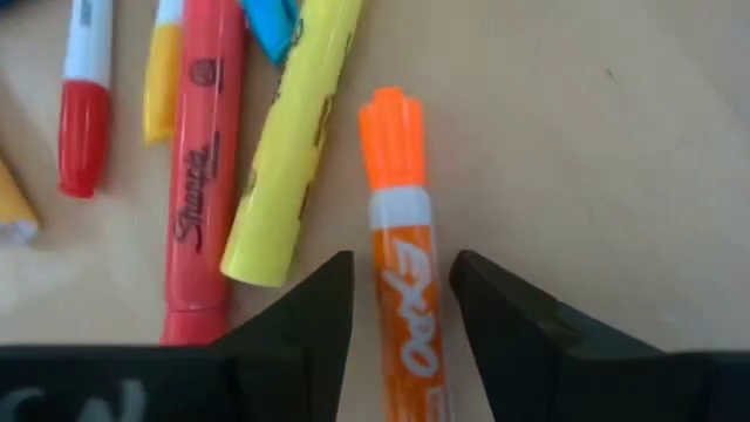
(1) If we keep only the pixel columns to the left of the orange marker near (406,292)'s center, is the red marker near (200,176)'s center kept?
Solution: Yes.
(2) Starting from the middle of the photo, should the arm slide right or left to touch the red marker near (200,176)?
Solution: Left.
